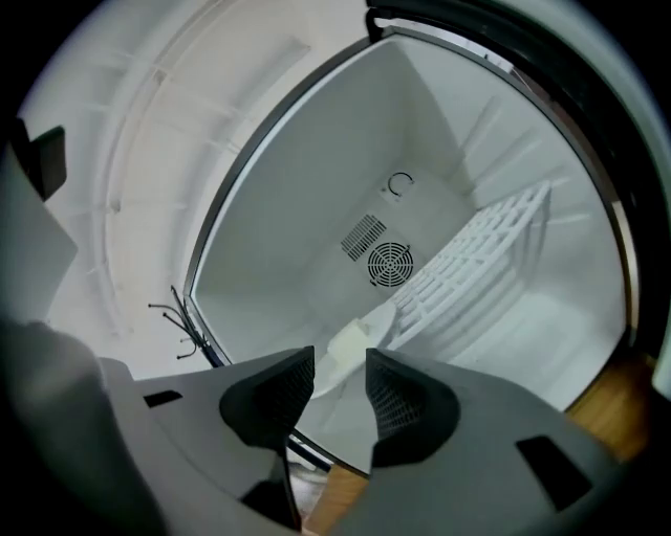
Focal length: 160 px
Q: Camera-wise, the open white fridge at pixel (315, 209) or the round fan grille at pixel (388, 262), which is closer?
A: open white fridge
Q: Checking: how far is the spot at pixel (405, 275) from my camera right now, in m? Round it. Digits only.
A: 0.28
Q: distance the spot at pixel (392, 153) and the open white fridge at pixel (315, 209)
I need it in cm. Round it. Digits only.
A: 18
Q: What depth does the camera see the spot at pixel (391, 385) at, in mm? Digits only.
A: 70
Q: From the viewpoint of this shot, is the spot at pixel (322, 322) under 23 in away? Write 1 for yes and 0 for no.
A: 1
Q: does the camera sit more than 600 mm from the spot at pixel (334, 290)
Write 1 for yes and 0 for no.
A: 0
